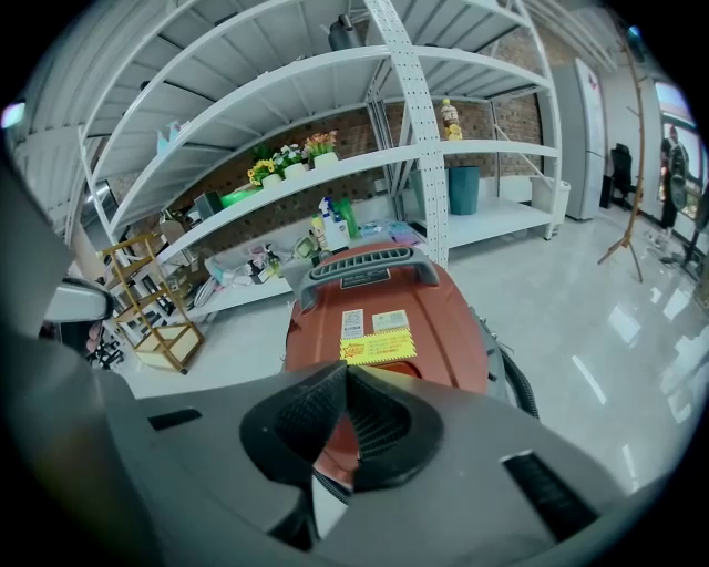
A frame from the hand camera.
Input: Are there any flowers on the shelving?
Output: Yes, in small pots.
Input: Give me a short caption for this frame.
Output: A wrist-camera view of a red and grey machine in front of white metal shelving in a room with a shiny floor.
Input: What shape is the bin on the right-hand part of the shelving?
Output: It's roughly a cylinder, slightly wider at the top.
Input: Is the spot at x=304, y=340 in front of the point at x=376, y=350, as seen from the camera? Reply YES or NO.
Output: NO
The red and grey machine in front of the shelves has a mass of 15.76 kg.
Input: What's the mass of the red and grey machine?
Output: The machine's mass is 15.76 kg.
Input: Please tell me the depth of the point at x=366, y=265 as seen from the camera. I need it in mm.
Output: ~157 millimeters
